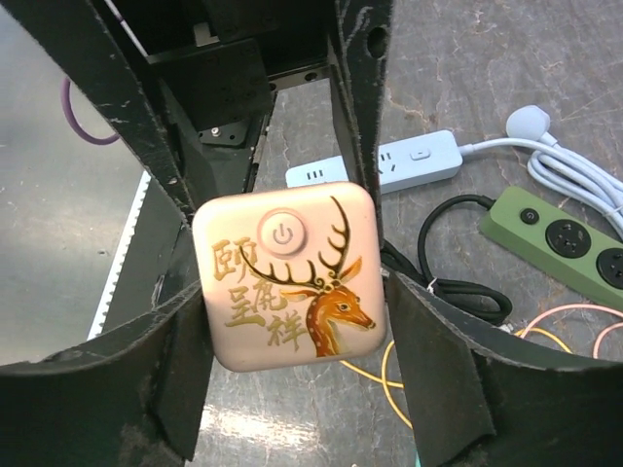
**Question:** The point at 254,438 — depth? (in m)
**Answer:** 0.339 m.

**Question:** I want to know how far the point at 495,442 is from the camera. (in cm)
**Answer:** Close to 7.2 cm.

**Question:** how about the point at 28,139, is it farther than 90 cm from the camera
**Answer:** No.

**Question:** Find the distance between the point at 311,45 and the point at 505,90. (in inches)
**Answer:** Looks like 13.6 in.

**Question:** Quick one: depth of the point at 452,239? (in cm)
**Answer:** 37.2 cm, roughly.

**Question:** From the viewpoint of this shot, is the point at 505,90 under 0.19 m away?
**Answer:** No.

